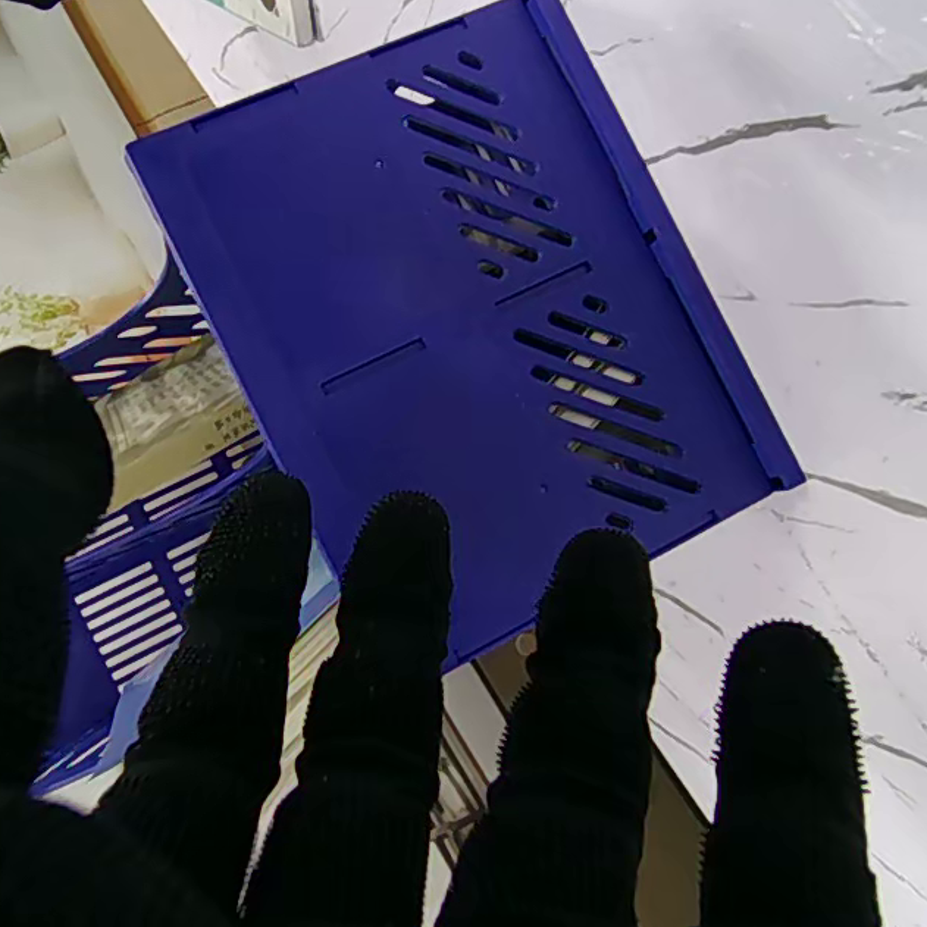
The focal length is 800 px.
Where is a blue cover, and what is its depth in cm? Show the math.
Pixel: (445, 281)
Edges: (261, 422), (667, 214)
Span in the image = √((667 − 261)² + (422 − 214)²) = 456 px
Actual span ≈ 12.5 cm
Depth = focal length × actual span / span in the image = 800 × 12.5 / 456 = 21.9 cm
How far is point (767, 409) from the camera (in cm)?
21.7
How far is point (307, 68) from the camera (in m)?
0.41
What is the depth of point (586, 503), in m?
0.21
